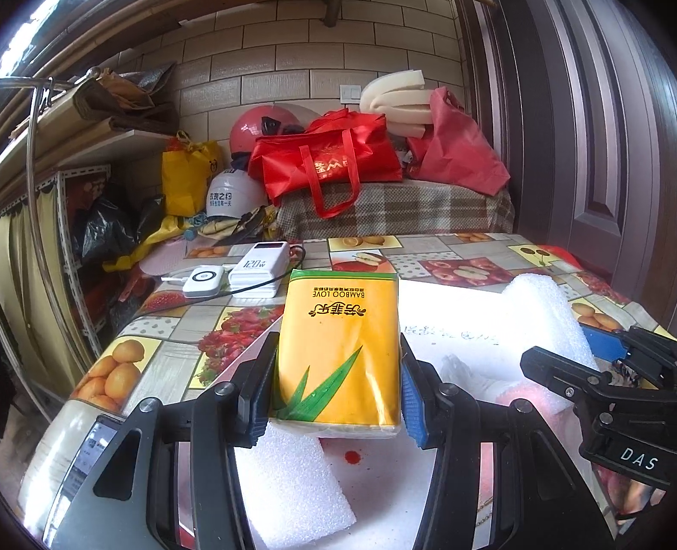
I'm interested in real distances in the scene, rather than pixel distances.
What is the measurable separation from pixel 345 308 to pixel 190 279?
0.361 metres

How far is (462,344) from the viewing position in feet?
0.819

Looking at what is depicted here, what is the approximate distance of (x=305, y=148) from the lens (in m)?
0.633

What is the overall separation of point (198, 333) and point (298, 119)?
0.761m

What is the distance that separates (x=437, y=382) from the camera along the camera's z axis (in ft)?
0.265

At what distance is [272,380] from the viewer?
0.295 ft

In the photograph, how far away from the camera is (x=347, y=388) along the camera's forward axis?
0.287 ft

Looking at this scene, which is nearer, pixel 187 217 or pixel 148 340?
pixel 148 340

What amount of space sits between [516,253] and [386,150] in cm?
43.1

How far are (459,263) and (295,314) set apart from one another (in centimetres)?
43.5

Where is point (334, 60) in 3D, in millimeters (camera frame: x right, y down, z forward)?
(-13, -853, 794)

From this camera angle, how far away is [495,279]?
15.36 inches

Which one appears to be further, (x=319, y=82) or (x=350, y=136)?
(x=319, y=82)

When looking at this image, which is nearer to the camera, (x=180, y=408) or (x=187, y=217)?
(x=180, y=408)

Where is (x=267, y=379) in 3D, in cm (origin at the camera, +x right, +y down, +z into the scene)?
(-2.5, 3.6, 8.5)

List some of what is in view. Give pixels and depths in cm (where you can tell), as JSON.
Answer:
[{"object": "white foam block", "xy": [291, 485]}, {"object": "white tray", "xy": [381, 489], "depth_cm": 11.9}, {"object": "yellow tissue pack", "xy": [338, 352], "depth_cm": 9.6}]

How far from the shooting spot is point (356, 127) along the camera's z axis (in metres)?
0.633

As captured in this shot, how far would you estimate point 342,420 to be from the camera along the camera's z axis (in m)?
0.080
